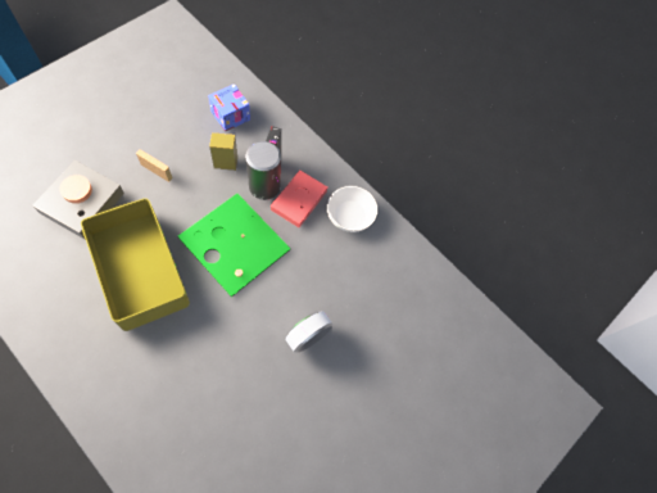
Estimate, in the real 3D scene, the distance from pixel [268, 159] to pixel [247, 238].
16 centimeters
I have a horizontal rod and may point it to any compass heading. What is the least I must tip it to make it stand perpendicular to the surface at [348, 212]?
90 deg
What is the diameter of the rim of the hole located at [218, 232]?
3 centimeters
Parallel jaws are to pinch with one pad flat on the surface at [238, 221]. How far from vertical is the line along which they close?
0 deg
